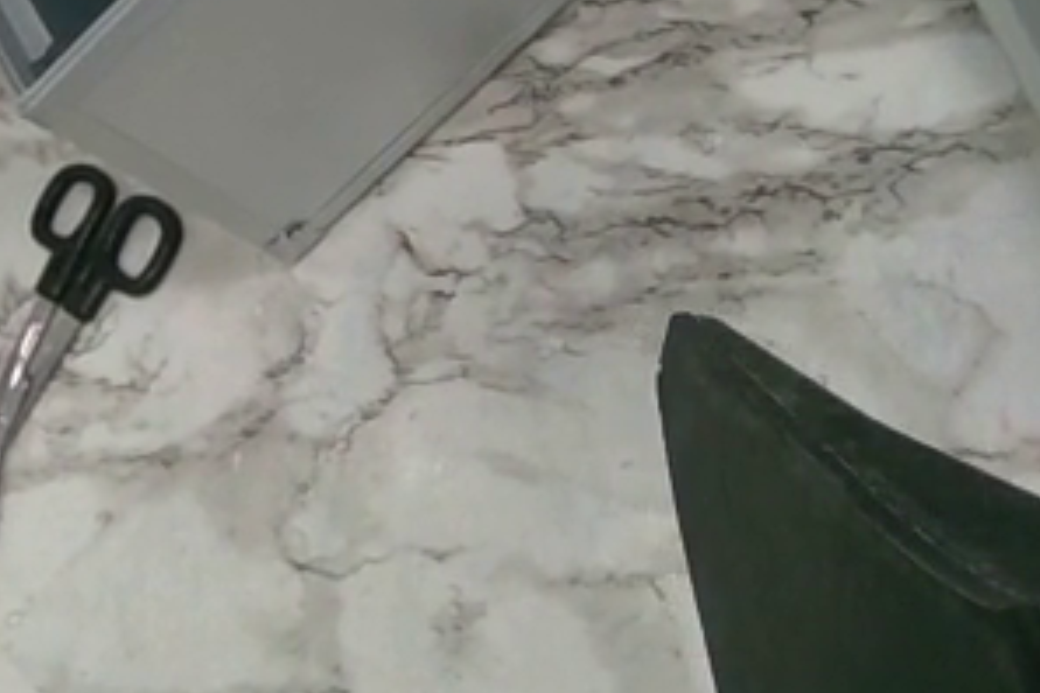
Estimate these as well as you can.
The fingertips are 20.9 centimetres off the work surface.
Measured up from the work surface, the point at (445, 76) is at 1.7 centimetres.
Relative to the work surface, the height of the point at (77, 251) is 0.0 centimetres.
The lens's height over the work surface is 33.0 centimetres.
